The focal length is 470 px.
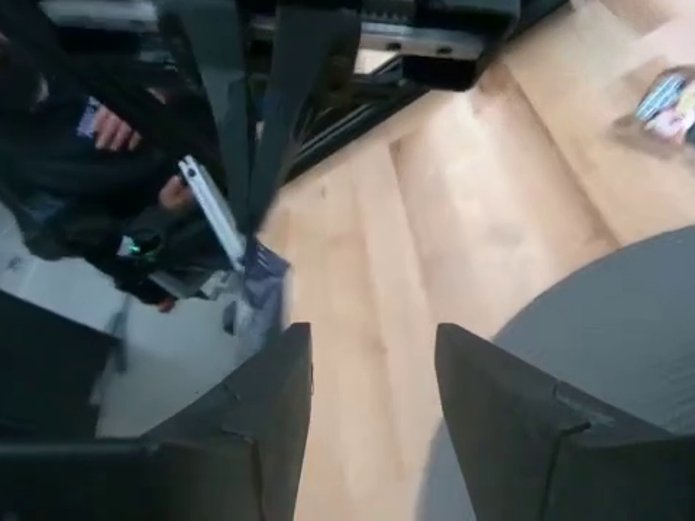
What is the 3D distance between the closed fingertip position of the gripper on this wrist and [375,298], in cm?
30.4

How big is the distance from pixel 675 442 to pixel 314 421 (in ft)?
1.193

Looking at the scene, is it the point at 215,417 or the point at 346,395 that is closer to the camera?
the point at 215,417

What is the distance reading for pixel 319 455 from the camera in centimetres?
36.5

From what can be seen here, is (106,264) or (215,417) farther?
(106,264)

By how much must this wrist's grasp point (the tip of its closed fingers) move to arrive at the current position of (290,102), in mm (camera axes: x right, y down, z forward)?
(-28, -76, 57)

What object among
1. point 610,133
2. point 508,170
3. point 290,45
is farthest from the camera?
point 508,170

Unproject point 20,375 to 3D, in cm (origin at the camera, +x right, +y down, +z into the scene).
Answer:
(-133.2, 47.0, 185.4)

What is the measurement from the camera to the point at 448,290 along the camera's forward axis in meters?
0.373

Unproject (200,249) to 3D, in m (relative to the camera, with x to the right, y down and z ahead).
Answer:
(-0.207, -0.015, 0.655)

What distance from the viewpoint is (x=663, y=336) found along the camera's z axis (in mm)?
269

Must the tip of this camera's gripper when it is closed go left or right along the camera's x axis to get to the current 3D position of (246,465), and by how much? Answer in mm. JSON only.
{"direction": "left", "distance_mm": 19}

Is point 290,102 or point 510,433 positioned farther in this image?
point 290,102

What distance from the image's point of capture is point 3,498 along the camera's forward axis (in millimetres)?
34

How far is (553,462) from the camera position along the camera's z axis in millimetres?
62

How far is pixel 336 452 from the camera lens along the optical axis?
1.170ft

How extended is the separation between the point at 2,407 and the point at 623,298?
7.069 ft

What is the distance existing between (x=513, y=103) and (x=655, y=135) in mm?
134

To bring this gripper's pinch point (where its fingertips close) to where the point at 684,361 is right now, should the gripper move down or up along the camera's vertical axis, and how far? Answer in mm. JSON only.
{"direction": "down", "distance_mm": 35}

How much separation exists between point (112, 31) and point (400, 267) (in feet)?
0.922

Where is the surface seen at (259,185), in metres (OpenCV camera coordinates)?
(-0.031, -0.026, 0.165)

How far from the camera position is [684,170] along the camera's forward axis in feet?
1.022

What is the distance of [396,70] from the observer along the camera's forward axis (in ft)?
1.733

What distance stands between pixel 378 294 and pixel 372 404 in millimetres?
96

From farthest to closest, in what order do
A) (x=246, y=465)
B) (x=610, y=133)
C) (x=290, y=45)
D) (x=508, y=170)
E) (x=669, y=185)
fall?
(x=508, y=170) → (x=610, y=133) → (x=669, y=185) → (x=290, y=45) → (x=246, y=465)

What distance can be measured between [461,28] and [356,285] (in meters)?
0.276

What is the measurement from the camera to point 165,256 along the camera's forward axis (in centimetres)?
67.5
